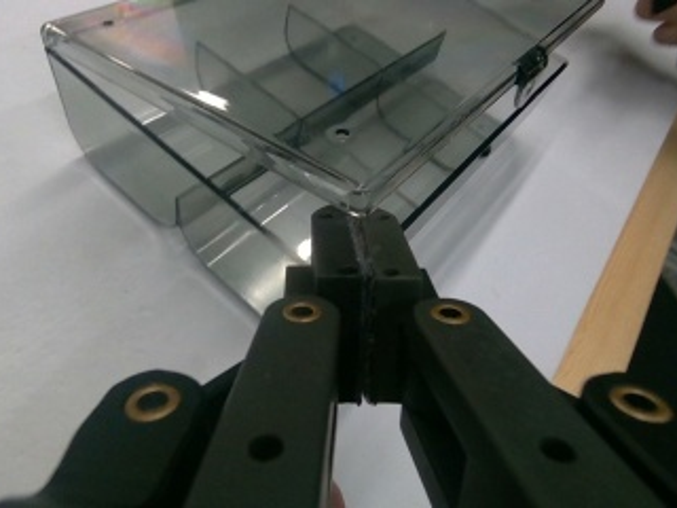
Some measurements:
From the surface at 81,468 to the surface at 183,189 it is 9.8 cm.
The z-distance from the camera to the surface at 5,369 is 12.7 cm.
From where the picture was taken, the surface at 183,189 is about 13.5 cm away.
